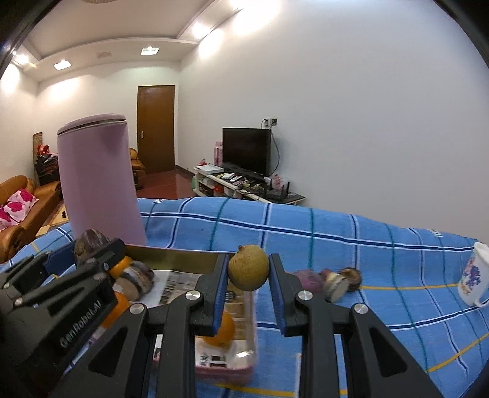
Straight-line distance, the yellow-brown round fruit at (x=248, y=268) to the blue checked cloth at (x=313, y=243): 21 centimetres.
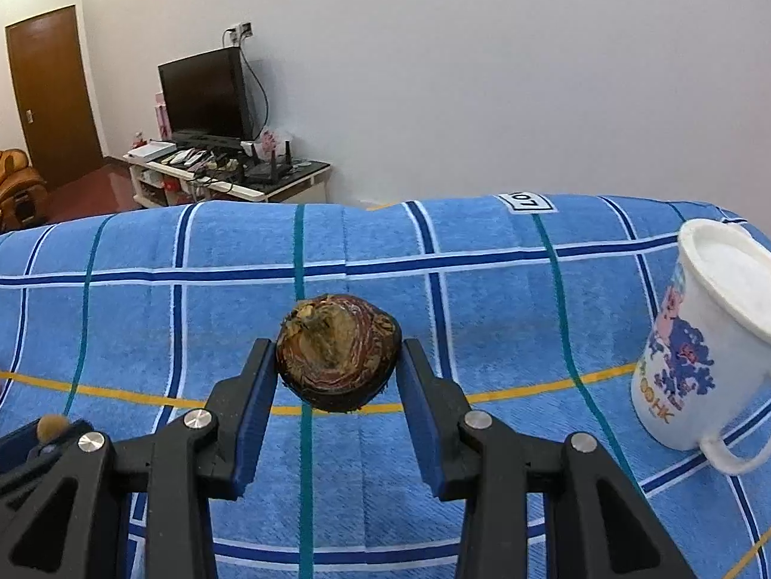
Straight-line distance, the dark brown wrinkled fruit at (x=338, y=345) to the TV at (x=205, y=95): 187 centimetres.
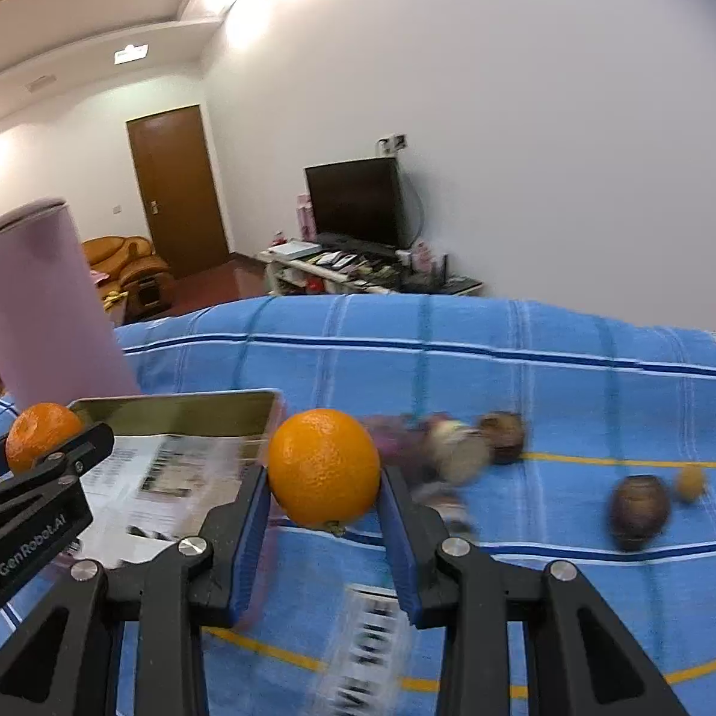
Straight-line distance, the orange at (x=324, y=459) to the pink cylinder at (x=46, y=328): 29 centimetres.
